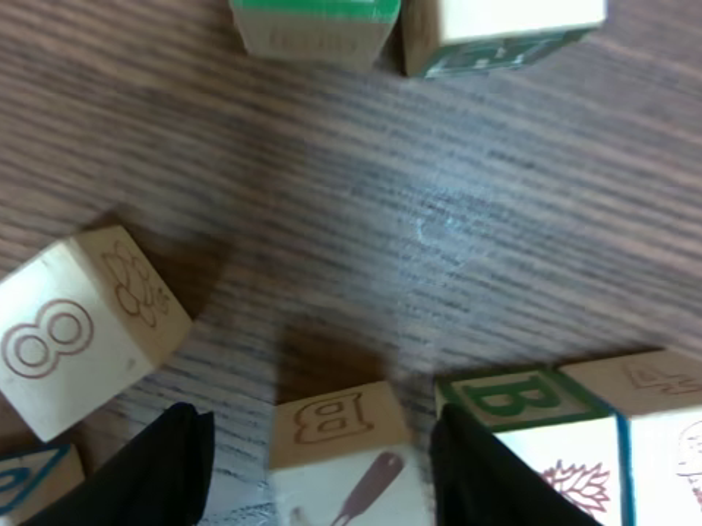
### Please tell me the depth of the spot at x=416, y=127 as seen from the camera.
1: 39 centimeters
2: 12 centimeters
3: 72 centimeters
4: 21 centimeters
2

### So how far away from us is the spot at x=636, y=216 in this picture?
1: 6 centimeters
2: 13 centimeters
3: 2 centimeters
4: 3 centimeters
2

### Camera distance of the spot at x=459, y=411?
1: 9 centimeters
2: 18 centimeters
1

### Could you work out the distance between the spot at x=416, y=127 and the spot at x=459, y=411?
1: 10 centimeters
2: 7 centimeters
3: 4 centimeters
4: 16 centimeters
2

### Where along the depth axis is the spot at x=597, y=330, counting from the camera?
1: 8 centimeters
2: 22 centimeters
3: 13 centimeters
3

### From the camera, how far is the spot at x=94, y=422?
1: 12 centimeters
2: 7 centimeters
1

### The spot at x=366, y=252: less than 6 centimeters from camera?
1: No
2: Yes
1

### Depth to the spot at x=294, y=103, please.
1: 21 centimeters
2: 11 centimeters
2

